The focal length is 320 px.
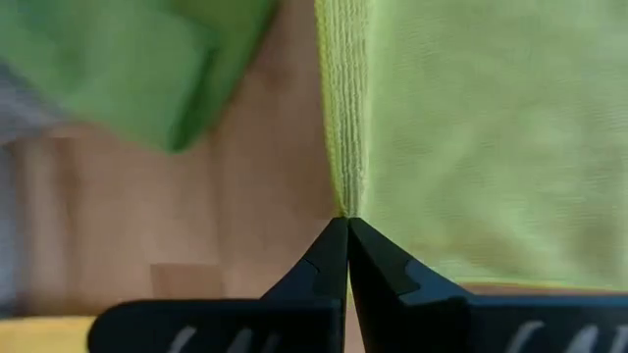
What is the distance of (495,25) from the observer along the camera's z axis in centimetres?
11.9

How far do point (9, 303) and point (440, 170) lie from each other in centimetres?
23.6

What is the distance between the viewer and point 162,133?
14.4 cm

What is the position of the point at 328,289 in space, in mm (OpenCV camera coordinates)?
(2, 21, 61)

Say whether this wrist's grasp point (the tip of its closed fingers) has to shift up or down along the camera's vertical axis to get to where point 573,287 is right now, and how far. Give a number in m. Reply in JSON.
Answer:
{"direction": "down", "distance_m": 0.027}

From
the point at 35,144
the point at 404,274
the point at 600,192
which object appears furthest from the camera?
the point at 35,144

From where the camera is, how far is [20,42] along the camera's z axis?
142 mm

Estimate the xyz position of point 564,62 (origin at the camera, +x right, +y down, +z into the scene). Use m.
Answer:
(0.092, -0.044, 0.118)

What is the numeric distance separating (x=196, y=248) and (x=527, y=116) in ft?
0.508

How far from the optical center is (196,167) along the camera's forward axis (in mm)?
146

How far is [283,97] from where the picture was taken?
0.135 meters

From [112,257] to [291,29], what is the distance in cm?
14.2

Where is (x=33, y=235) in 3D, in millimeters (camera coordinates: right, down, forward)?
(-151, 30, 165)

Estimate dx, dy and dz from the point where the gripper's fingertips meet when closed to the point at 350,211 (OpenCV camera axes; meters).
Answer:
(0.002, -0.005, 0.019)

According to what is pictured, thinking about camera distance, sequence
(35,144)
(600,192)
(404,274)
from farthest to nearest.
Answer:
(35,144) → (600,192) → (404,274)

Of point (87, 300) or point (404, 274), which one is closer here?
point (404, 274)

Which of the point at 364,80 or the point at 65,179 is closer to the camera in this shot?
the point at 364,80

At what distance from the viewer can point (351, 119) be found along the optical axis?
0.415ft

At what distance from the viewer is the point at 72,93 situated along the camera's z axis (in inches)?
5.70

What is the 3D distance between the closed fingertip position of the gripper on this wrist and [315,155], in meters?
0.042

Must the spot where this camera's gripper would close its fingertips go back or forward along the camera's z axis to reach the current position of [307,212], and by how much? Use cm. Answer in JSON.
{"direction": "forward", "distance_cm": 3.3}

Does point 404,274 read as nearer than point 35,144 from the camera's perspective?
Yes

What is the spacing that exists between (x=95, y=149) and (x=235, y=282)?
9.3 centimetres

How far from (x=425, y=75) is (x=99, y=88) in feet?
0.470

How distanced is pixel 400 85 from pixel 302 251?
84 millimetres

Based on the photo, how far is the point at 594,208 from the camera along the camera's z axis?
125 mm

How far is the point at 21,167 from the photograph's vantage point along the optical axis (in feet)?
0.521
